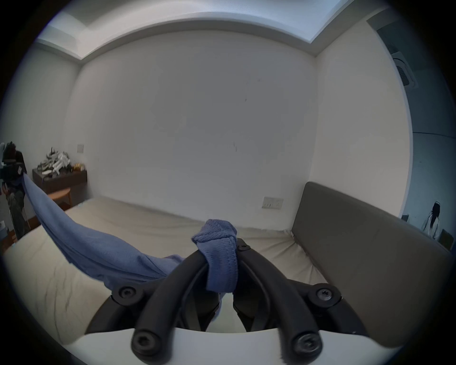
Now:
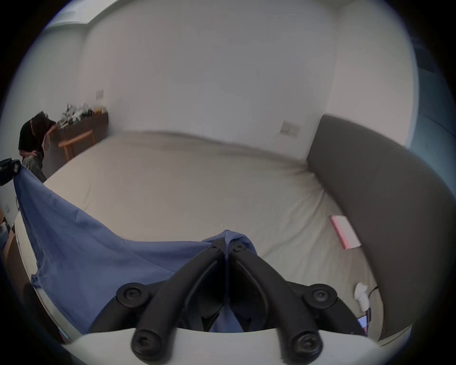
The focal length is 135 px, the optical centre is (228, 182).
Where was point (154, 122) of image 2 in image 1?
[129, 194]
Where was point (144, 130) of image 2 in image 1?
[120, 199]
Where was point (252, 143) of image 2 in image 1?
[233, 221]
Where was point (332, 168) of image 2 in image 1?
[319, 243]
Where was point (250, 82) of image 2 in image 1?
[229, 157]
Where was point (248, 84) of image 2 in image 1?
[226, 158]
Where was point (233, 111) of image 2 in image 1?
[210, 190]
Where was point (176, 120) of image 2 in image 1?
[152, 196]
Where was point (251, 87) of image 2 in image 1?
[229, 162]
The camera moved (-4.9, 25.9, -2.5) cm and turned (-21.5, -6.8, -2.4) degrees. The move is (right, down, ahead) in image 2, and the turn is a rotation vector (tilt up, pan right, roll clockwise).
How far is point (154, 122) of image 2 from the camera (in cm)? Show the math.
Same point in image 1: (129, 194)
Lens distortion: too large to triangulate
Estimated depth ≈ 112.1 cm
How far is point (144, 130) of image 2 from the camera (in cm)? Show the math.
Same point in image 1: (120, 199)
Lens distortion: too large to triangulate
Estimated depth ≈ 116.6 cm
